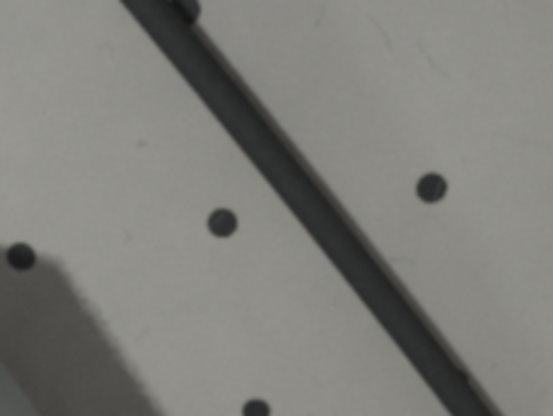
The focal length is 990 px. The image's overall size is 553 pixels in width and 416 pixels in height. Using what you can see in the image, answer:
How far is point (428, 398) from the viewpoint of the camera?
0.171 meters

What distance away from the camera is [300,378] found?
16.9 centimetres

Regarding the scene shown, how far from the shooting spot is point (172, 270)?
16.5 cm

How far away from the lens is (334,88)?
159mm

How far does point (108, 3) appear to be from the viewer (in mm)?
155

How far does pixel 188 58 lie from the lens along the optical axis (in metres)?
0.151

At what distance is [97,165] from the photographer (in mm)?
160
